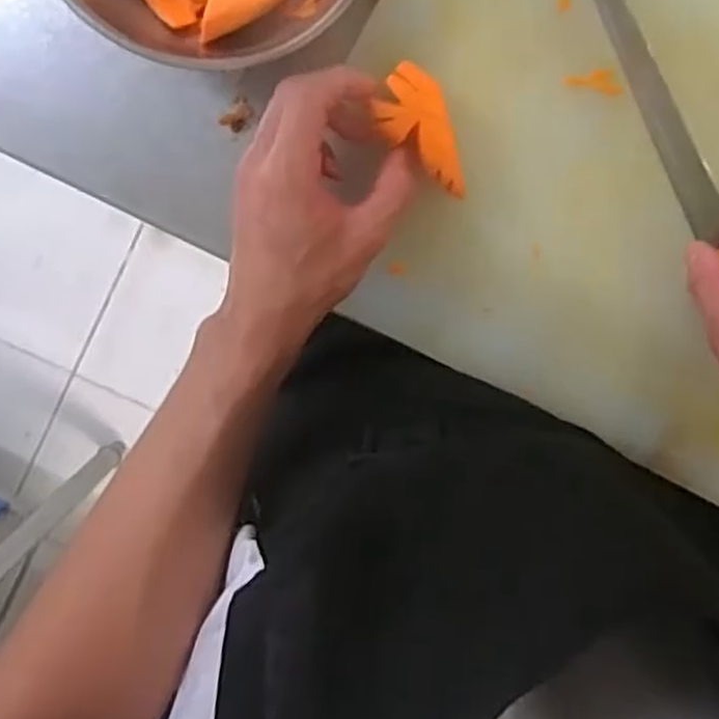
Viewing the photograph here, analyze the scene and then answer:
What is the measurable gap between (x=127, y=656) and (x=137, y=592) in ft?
0.086

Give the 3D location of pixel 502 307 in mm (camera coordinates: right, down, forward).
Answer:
(87, -33, 436)

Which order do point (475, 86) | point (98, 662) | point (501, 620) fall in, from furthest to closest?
point (475, 86) > point (98, 662) > point (501, 620)

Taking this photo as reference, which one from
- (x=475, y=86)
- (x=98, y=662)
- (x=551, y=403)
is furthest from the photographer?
(x=551, y=403)

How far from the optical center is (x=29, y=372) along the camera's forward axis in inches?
55.12

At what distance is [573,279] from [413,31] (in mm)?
173

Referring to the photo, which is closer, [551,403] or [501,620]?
[501,620]

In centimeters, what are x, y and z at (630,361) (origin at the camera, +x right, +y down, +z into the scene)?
(16.8, 0.0, 44.2)

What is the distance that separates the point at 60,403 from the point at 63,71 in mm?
1067

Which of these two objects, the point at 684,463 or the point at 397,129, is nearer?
the point at 397,129

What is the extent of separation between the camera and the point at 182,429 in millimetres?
379

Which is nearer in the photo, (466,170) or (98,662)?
(98,662)

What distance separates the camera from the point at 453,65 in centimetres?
40.1

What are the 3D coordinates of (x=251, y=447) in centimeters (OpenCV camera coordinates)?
(-5.3, 4.2, 39.5)

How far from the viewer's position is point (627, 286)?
43.2 cm

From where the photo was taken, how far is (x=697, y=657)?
27.4cm

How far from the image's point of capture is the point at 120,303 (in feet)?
4.498

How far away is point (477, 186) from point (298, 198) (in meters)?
0.123

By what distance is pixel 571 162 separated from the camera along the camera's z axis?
415 mm

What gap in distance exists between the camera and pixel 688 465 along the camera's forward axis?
44.4cm

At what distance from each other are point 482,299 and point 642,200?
11.3 centimetres

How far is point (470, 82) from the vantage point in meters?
0.404

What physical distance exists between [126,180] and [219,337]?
0.129 m
